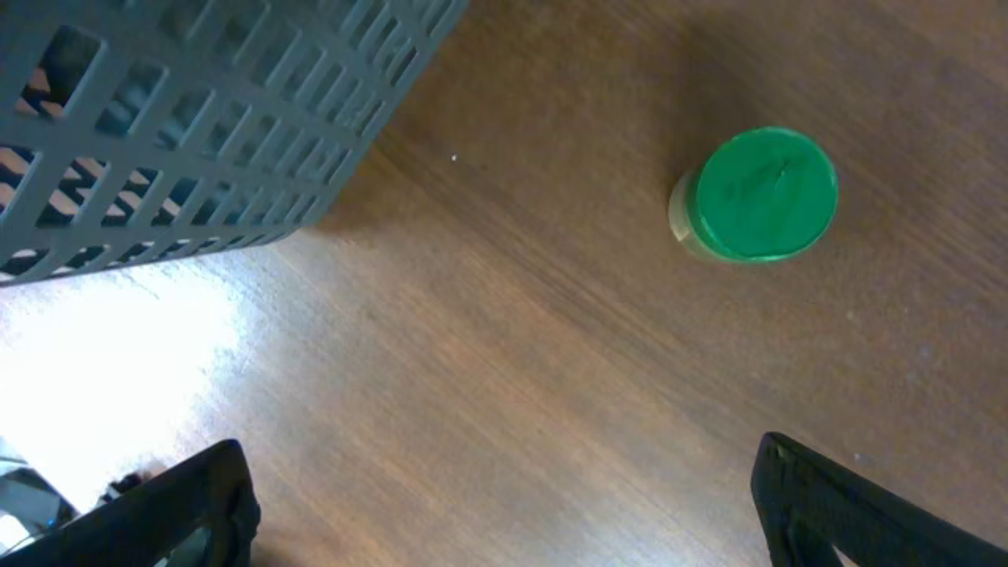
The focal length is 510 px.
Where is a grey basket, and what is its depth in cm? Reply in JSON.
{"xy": [197, 109], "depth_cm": 18.1}
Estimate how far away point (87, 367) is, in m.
0.413
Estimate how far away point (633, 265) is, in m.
0.346
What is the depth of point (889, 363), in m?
0.324
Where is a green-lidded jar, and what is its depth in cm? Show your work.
Pixel: (750, 205)
Edges: (715, 152), (797, 252)
Apparent span = √((797 − 715)² + (252 − 152)²) = 129 px
Actual span ≈ 6.4 cm
Depth = focal length × actual span ÷ apparent span = 510 × 6.4 ÷ 129 = 25.3 cm
